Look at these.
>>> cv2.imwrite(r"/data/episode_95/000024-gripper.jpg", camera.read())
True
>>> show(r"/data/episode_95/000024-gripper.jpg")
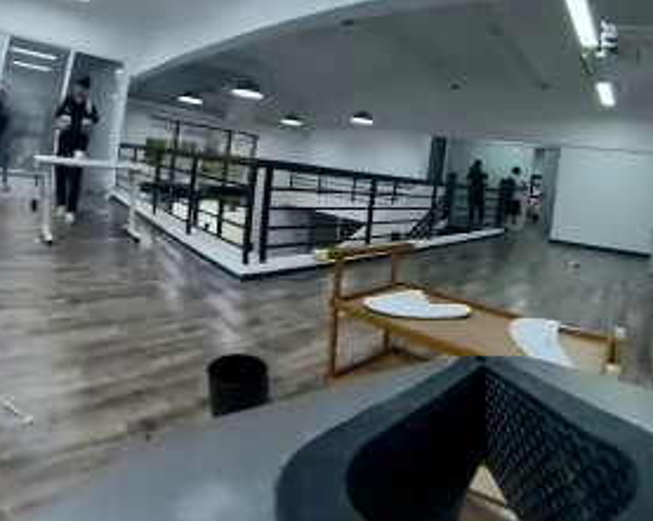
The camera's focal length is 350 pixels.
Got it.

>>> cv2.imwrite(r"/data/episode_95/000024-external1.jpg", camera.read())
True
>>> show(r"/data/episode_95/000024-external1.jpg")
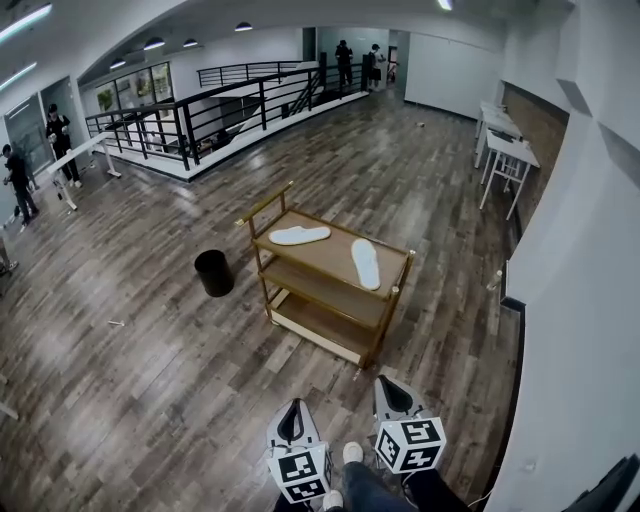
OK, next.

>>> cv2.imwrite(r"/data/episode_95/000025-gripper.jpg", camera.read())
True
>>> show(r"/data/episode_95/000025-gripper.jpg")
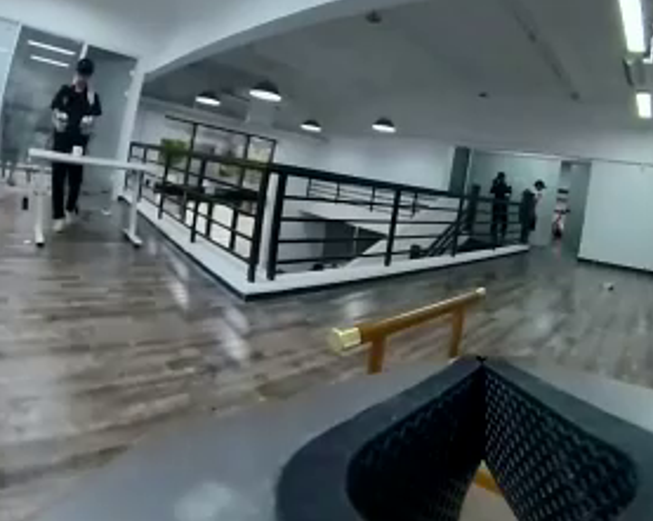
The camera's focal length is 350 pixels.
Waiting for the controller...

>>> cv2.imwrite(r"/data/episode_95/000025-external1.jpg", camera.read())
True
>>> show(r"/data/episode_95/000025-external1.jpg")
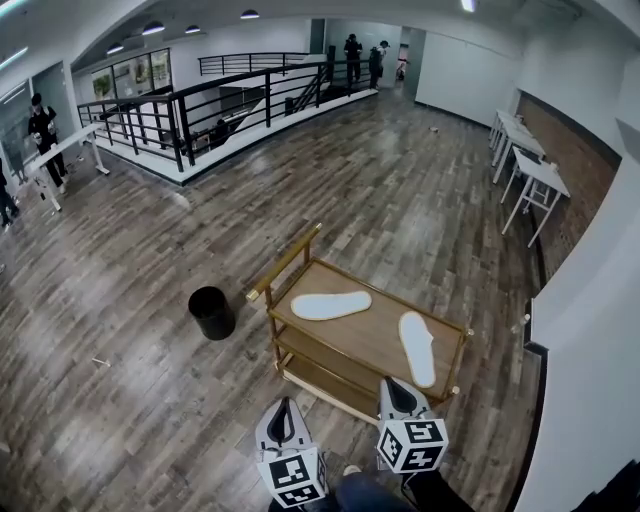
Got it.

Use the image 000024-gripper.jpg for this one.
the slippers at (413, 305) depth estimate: 3.0 feet.
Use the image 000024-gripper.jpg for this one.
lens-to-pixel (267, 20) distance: 9.3 feet.
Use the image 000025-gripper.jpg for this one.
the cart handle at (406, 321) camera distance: 1.8 feet.
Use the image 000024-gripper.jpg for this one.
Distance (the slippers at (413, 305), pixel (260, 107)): 17.9 feet.
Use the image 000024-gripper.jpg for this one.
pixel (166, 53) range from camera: 15.3 feet.
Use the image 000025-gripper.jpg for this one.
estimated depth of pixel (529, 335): 7.9 feet.
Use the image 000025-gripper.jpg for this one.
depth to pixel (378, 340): 1.7 feet.
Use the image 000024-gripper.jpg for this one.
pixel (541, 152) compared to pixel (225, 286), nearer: Pixel (225, 286).
